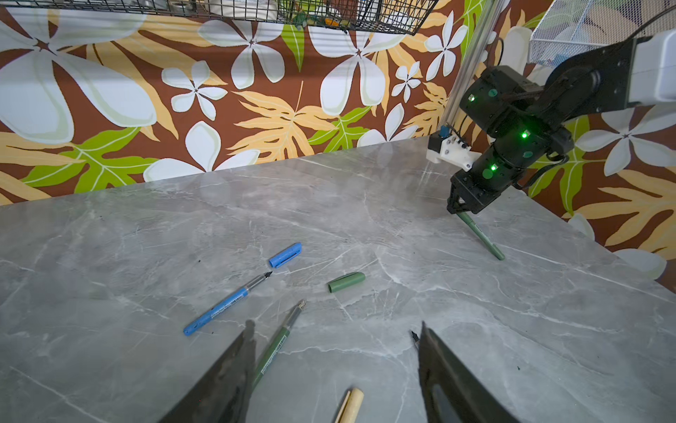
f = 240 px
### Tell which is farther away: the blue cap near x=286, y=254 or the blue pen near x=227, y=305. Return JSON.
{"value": "blue cap"}

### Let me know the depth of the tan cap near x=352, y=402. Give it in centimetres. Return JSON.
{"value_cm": 25.1}

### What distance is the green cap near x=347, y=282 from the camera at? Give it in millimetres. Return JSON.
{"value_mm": 353}

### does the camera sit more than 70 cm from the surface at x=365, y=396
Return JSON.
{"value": false}

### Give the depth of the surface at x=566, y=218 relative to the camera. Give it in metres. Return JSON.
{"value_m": 0.576}

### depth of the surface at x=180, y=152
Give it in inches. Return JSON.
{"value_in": 18.6}

